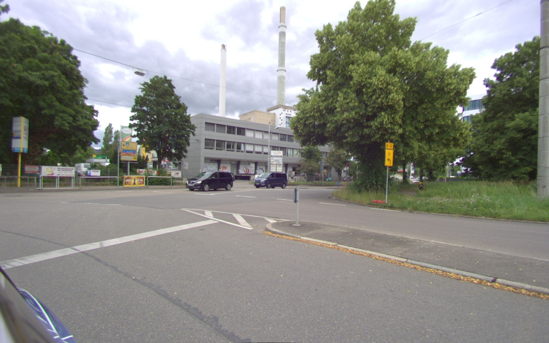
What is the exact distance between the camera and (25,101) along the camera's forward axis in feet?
80.4

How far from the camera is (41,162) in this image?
27.4 meters

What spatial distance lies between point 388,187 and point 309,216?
11338 millimetres

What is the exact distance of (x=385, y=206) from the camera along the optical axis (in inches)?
591

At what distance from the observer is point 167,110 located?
102 ft

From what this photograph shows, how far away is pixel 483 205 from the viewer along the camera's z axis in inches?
497

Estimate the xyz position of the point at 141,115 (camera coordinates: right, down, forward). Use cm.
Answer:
(-1290, -534, 2863)

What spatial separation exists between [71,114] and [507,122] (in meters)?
40.3

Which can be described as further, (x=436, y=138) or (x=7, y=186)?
(x=7, y=186)

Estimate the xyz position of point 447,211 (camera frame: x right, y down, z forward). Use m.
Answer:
(7.82, 1.73, 12.55)

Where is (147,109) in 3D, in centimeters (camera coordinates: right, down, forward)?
(-1284, -620, 2985)

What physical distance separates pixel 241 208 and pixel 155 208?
353 centimetres

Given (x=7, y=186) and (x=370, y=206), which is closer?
(x=370, y=206)

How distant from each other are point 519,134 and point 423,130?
53.6 ft

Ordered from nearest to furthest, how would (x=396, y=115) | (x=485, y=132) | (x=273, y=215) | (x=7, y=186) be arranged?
(x=273, y=215)
(x=396, y=115)
(x=7, y=186)
(x=485, y=132)

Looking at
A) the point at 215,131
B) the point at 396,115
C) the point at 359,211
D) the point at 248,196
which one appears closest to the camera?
the point at 359,211

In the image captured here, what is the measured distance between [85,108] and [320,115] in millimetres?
21441

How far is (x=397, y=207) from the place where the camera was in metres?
14.5

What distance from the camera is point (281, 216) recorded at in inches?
396

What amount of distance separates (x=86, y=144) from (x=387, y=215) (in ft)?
86.8

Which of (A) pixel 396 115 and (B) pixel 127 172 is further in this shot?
(B) pixel 127 172

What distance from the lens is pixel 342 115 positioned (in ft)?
54.9

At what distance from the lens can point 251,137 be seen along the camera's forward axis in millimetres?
62728
